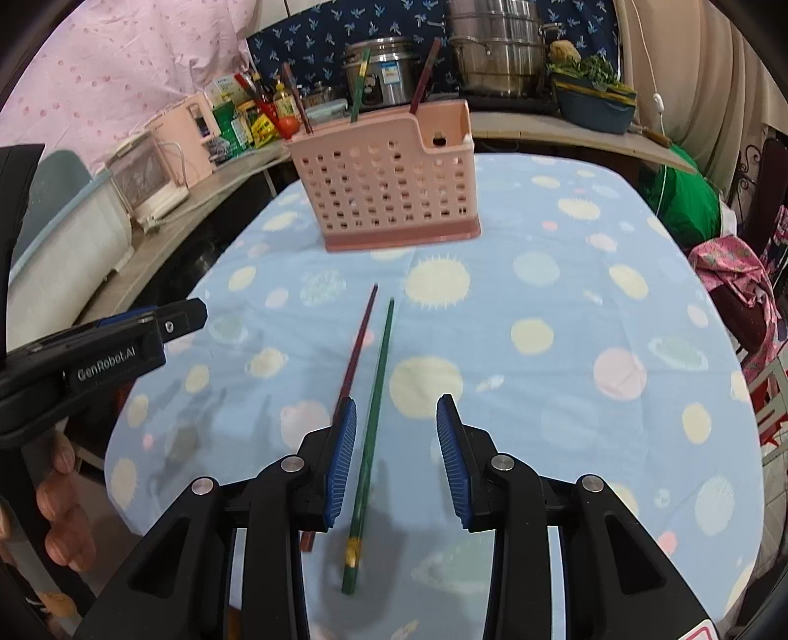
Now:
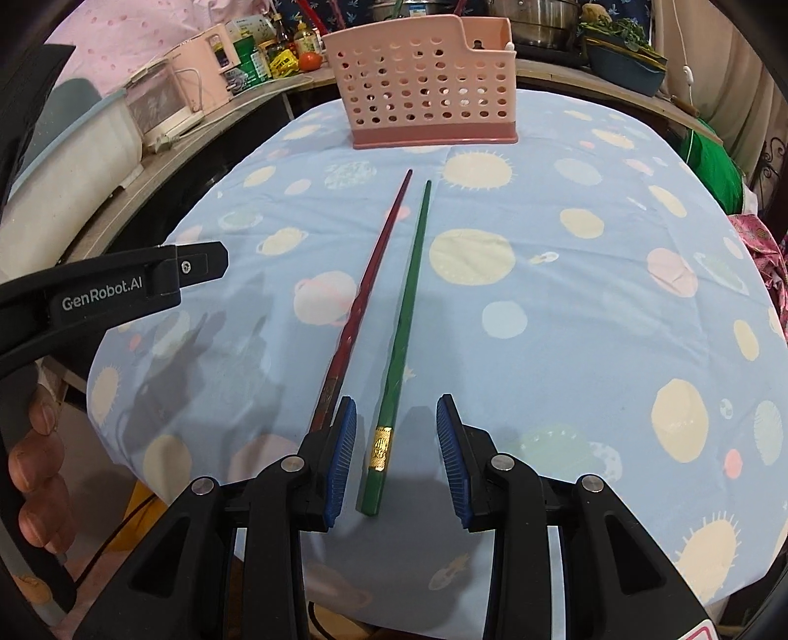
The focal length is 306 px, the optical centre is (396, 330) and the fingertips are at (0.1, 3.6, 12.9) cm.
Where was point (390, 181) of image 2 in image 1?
[358, 298]
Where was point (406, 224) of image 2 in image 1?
[370, 351]
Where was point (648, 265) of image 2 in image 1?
[594, 373]
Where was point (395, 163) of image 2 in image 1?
[362, 274]
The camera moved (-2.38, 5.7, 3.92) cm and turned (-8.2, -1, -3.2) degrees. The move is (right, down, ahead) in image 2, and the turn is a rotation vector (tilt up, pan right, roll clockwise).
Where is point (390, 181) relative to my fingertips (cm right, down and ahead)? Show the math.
Same point in image 1: (358, 298)
Lens distortion: too large to triangulate
Depth ≈ 24.6 cm
Right of the camera ≈ -0.5 cm
Down from the camera ≈ -13.1 cm
From the fingertips = (right, down, depth) - fingertips = (-0.5, -13.1, 24.6) - (0.1, 3.6, 12.9) = (-0.6, -16.7, 11.7) cm
Between the fingers? no
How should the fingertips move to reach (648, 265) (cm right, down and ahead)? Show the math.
Same point in image 1: (594, 373)
Lens distortion: too large to triangulate
Depth ≈ 15.4 cm
Right of the camera ≈ 17.5 cm
Down from the camera ≈ -4.6 cm
From the fingertips = (right, down, depth) - fingertips = (17.5, -4.6, 15.4) - (0.1, 3.6, 12.9) = (17.4, -8.2, 2.5) cm
Between the fingers? no
